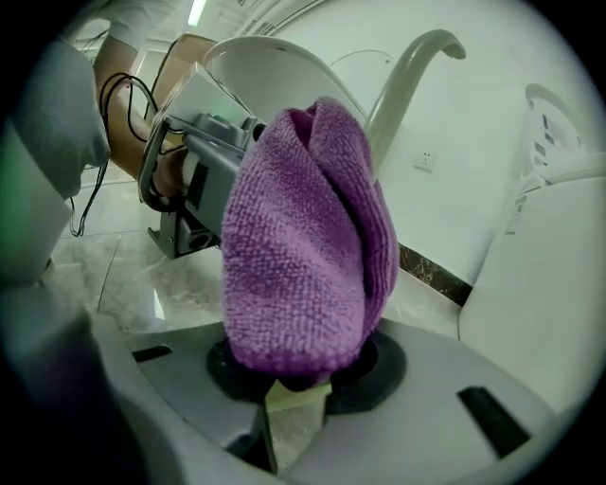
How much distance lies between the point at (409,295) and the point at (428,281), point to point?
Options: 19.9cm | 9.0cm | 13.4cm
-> 19.9cm
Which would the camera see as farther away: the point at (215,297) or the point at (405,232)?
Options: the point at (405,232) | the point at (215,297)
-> the point at (405,232)
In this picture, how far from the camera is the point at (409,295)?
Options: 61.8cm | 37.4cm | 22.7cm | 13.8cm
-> 37.4cm
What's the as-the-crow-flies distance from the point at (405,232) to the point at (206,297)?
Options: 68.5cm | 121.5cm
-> 68.5cm
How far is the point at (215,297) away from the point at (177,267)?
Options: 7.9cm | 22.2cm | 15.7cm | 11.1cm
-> 11.1cm
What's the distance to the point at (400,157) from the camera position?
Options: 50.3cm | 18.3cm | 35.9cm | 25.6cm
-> 50.3cm
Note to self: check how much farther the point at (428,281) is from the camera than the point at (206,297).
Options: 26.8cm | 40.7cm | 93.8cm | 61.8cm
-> 26.8cm
